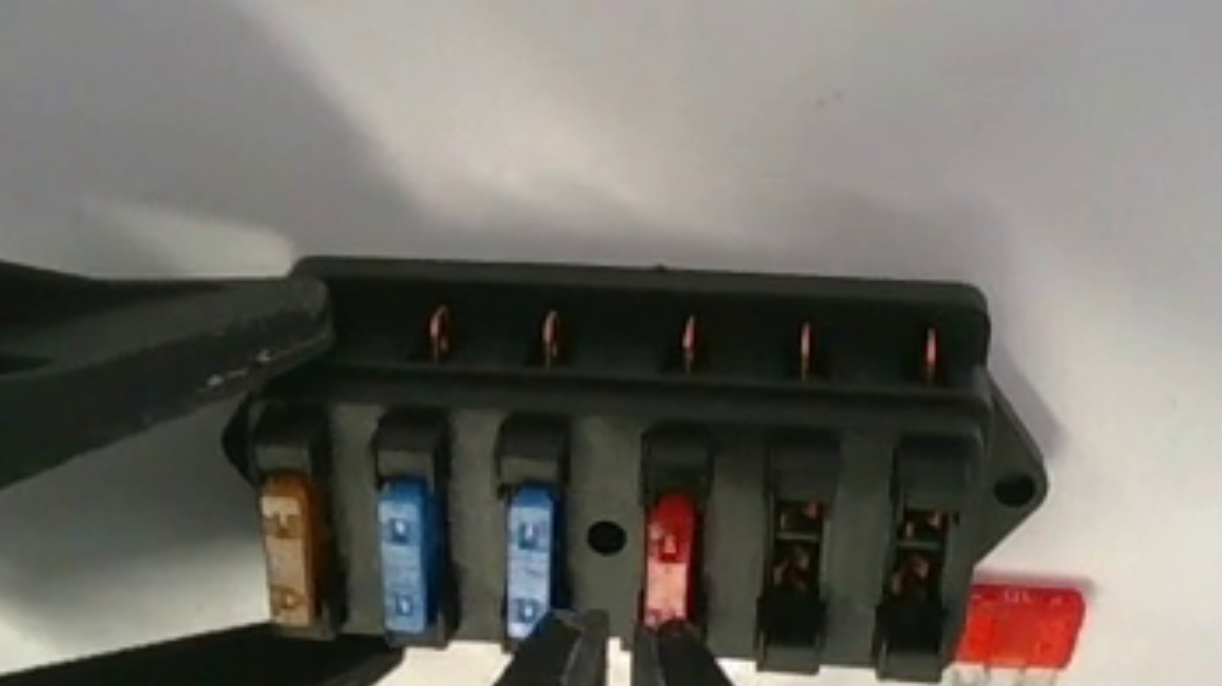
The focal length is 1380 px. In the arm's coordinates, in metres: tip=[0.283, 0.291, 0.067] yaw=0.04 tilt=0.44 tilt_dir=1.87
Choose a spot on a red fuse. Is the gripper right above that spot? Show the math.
Red fuse: at (670, 561)
Where the gripper would land: (622, 527)
Error right in the picture: about 0.006 m
Error up in the picture: about -0.002 m
Picture right, in the arm's axes = (cos(yaw), sin(yaw)) = (cos(0.04), sin(0.04)) = (0.999, 0.040)
Picture up, in the arm's axes = (-sin(yaw), cos(yaw)) = (-0.040, 0.999)
Move = error right * picture right + error up * picture up = 0.006 * (0.999, 0.040) + (-0.002) * (-0.040, 0.999) = (0.006, -0.002) m
Target = tip + move = (0.283, 0.291) + (0.006, -0.002) = (0.289, 0.289) m
Distance to move = sqrt(0.006^2 + (-0.002)^2) = 0.006 m
Lined up (within 0.02 m)? 0.006 < 0.02, so yes
